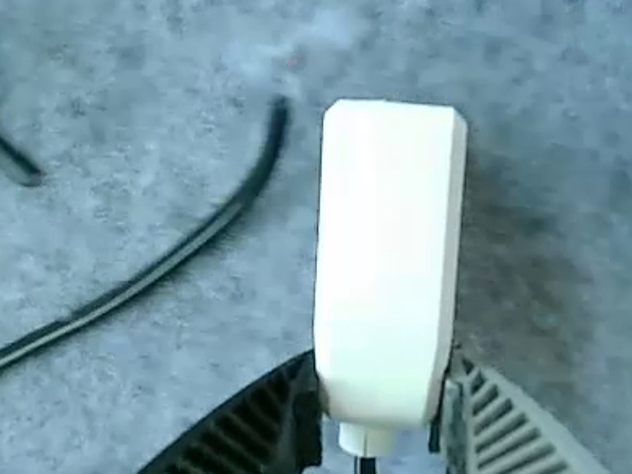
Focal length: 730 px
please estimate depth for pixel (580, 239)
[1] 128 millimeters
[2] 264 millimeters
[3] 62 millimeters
[1]
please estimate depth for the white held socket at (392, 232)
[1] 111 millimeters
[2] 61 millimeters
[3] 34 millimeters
[1]
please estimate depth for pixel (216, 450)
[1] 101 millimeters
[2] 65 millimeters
[1]
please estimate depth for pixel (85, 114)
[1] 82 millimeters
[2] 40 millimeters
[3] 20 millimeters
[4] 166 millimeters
[4]
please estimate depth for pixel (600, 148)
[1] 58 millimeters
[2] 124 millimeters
[2]
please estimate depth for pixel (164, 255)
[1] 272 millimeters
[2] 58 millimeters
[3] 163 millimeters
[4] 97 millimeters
[3]
